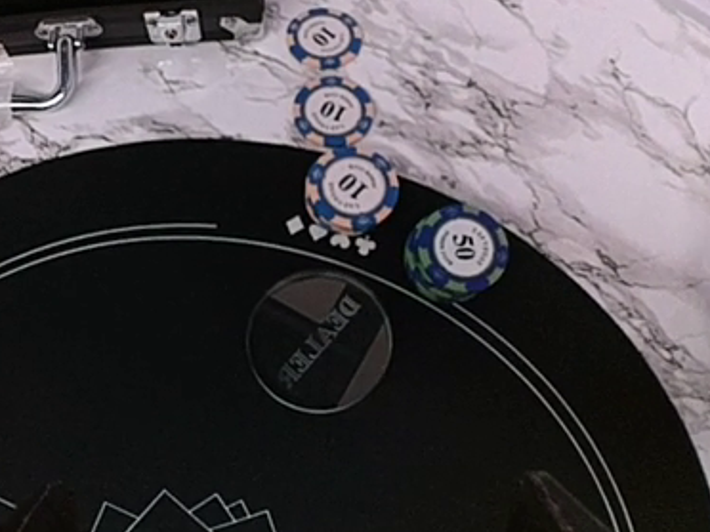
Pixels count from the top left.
For the log: distance between the spot at pixel x=134, y=412 and the spot at pixel x=247, y=44 in inches? A rough figure will do. Tell me briefly.
I get 8 inches.

For the log: distance between the spot at pixel x=142, y=504 and the spot at pixel x=84, y=204 in inches? A rough figure will do. Tell me briefly.
I get 5 inches.

For the log: distance between the spot at pixel x=359, y=176 and the spot at pixel x=409, y=63 in inches? A rough figure will do. Tell me briefly.
I get 3 inches.

